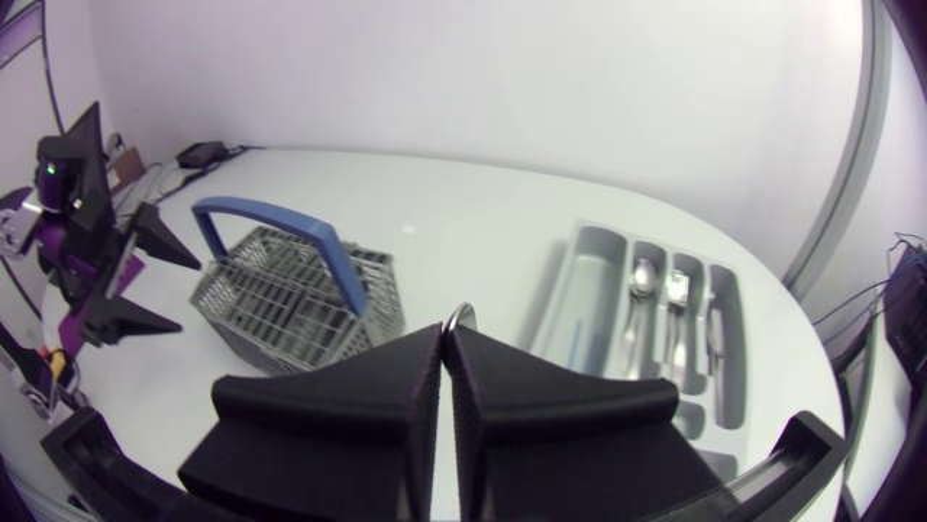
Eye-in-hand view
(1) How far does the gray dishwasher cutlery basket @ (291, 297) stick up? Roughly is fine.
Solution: Approx. 21 cm.
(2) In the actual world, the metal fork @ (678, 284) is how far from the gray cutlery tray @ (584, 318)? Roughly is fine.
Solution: Approx. 16 cm.
